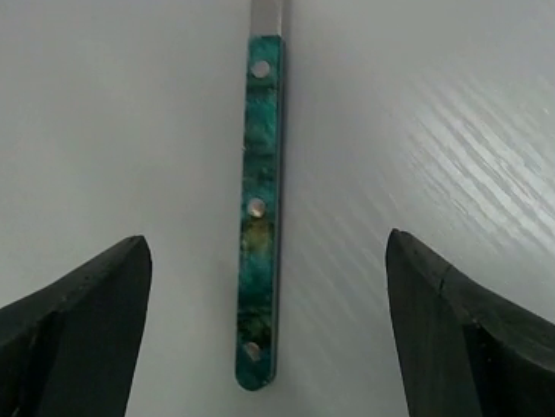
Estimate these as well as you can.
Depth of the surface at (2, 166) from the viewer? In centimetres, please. 24.7
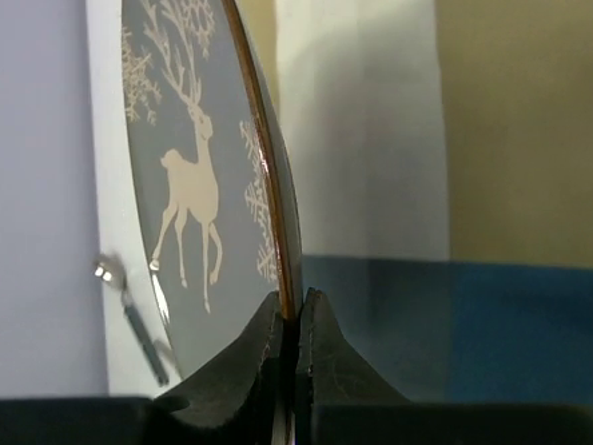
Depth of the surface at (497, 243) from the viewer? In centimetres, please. 22.4
